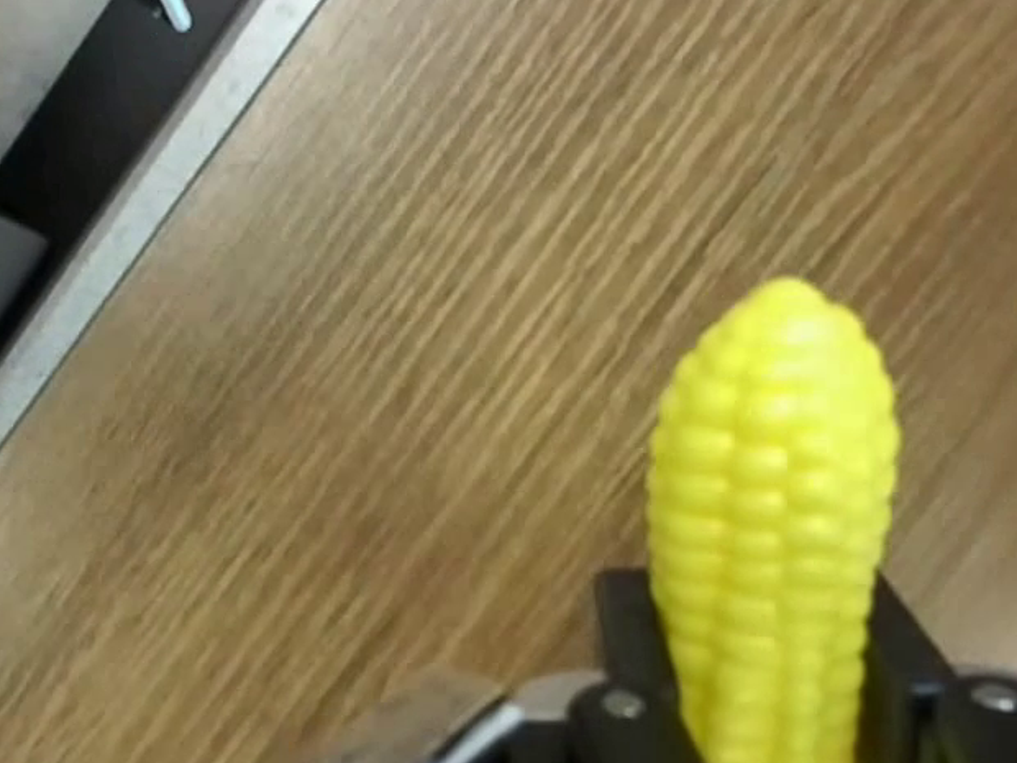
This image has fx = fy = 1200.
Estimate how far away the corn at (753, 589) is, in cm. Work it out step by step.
Physical size ≈ 2.7 cm
Edge pixels: (652, 578), (870, 603)
Apparent size = √((870 − 652)² + (603 − 578)²) = 219 px
Depth = focal length × physical size ÷ apparent size = 1200 × 2.7 ÷ 219 = 14.8 cm
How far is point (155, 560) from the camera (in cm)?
21.1
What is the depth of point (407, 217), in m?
0.211
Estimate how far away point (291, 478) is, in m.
0.214
